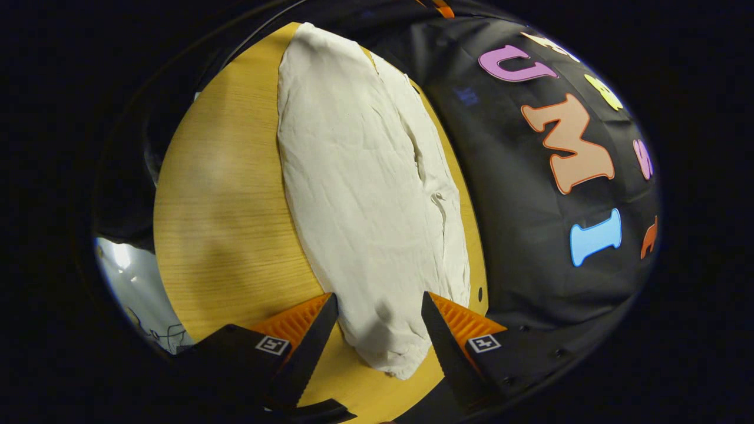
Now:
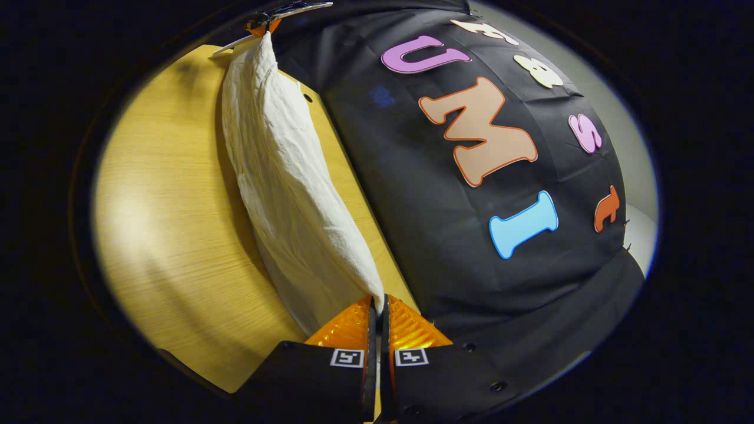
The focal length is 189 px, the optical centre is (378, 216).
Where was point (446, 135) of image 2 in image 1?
[545, 143]
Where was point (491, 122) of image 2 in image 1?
[581, 137]
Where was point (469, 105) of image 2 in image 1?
[563, 118]
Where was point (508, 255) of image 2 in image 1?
[578, 263]
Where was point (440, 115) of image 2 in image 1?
[540, 123]
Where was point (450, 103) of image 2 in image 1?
[548, 114]
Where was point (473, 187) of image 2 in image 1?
[563, 194]
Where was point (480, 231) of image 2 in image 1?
[562, 236]
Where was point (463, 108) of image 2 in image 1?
[558, 120]
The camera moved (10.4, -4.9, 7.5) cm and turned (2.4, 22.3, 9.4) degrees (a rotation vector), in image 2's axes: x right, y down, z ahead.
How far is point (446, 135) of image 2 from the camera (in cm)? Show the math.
In image 1: (545, 143)
Lens distortion: too large to triangulate
Estimated depth ≈ 55.6 cm
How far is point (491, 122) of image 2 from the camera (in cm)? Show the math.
In image 1: (581, 137)
Lens distortion: too large to triangulate
Estimated depth ≈ 49.1 cm
